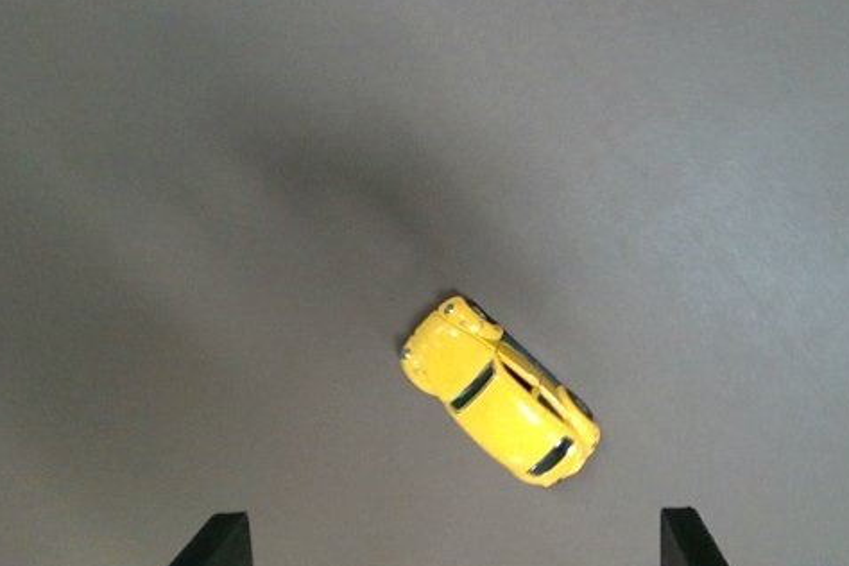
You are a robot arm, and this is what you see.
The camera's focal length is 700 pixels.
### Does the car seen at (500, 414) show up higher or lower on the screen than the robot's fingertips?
Higher.

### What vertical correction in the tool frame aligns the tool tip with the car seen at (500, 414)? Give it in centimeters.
Down by 2.4cm.

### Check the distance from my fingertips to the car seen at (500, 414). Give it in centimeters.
14.9cm.

